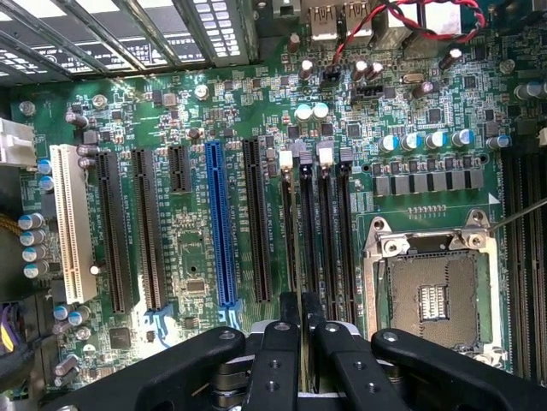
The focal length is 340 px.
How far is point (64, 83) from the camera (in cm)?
19.1
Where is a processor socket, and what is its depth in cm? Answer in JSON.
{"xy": [432, 295], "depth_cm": 19.1}
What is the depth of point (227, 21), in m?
0.14
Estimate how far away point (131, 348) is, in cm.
19.8
